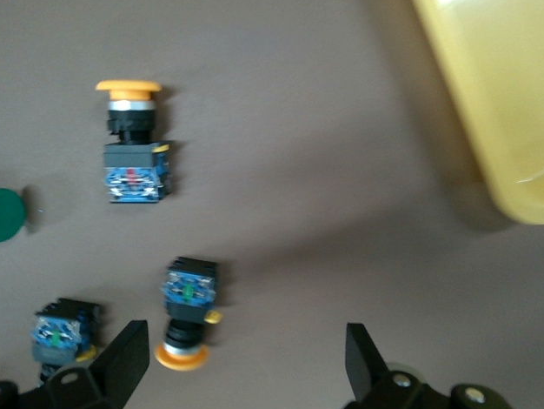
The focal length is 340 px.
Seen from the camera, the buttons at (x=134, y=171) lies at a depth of 0.220 m.
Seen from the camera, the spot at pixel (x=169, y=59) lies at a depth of 0.234 m.
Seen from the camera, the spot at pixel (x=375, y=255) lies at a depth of 0.260 m.
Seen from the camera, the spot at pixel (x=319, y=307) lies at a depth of 0.268 m.
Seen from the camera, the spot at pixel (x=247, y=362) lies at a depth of 0.278 m.
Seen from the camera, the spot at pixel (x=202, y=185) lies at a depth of 0.251 m.
